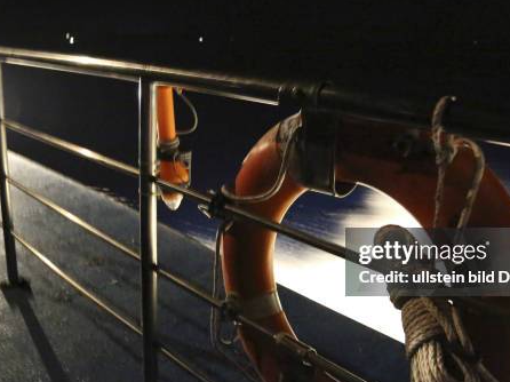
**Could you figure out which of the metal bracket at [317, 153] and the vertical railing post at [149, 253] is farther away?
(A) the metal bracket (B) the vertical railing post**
B

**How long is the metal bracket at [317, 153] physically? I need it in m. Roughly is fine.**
0.2 metres

